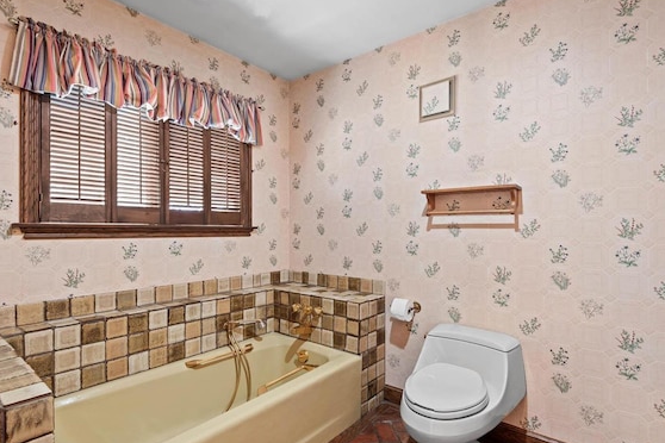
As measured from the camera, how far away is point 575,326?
6.02ft

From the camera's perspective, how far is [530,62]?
198cm

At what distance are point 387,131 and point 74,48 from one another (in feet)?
6.00

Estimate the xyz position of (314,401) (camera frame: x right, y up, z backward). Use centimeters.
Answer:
(-10, -96, -196)

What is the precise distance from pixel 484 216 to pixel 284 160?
1.67 m

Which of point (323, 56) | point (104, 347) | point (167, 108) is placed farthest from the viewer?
point (323, 56)

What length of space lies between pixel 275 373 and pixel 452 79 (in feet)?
7.28

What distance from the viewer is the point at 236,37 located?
243cm

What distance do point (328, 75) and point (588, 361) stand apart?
2.46m

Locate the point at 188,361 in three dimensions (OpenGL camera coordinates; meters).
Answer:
(-0.84, -0.82, -2.17)

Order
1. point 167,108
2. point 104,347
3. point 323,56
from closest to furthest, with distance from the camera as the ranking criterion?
1. point 104,347
2. point 167,108
3. point 323,56

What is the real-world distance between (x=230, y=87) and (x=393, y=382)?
2.37 m

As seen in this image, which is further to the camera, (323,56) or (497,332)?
(323,56)

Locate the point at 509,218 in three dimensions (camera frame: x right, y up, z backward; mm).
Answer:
(978, 16, -2036)

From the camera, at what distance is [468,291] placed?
7.11 feet

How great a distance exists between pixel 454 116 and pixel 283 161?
142 centimetres

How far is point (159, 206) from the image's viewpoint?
226cm

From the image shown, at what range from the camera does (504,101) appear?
81.1 inches

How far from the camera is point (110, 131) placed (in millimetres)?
2034

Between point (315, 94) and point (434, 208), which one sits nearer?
point (434, 208)

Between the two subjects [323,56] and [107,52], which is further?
[323,56]

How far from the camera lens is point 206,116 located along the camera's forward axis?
96.6 inches

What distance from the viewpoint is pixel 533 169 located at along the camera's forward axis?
1959 mm
